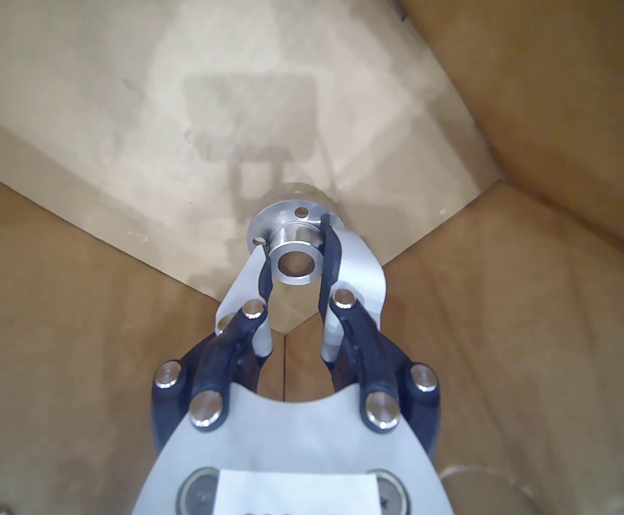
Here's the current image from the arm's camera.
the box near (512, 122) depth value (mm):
93
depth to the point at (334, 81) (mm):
112
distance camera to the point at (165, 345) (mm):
152
